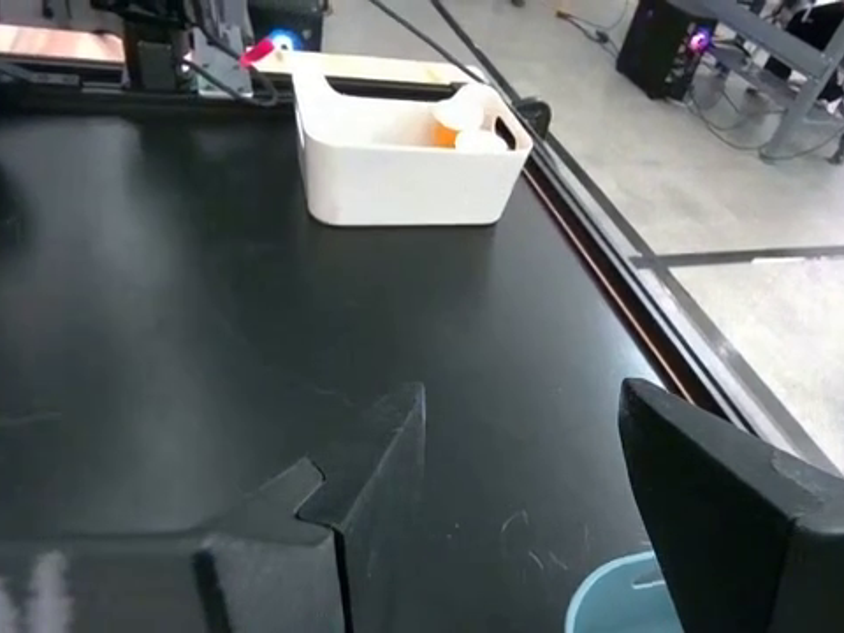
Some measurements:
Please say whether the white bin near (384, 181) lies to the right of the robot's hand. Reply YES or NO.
NO
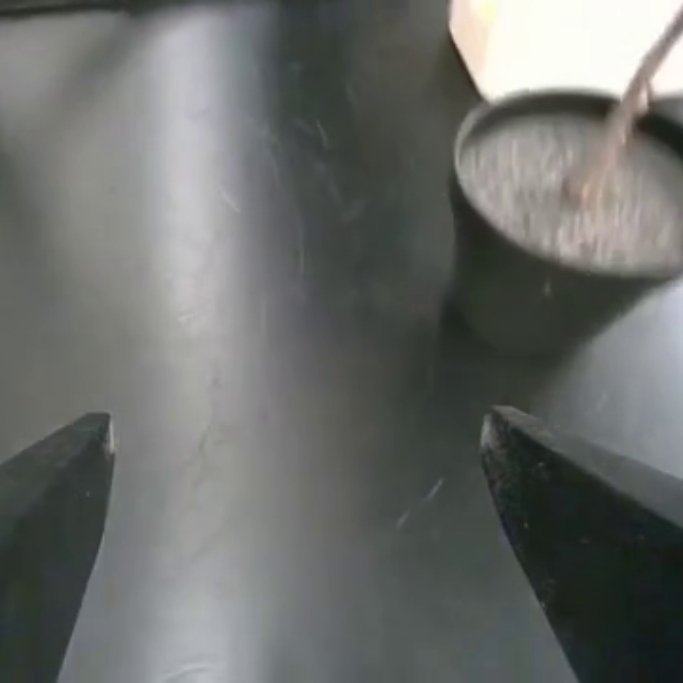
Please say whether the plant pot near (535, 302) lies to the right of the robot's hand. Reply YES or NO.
YES
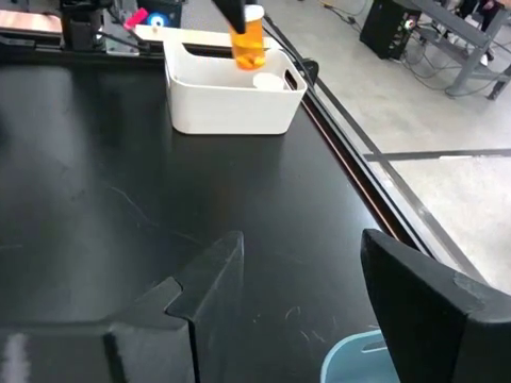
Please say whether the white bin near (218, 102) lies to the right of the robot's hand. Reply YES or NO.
NO
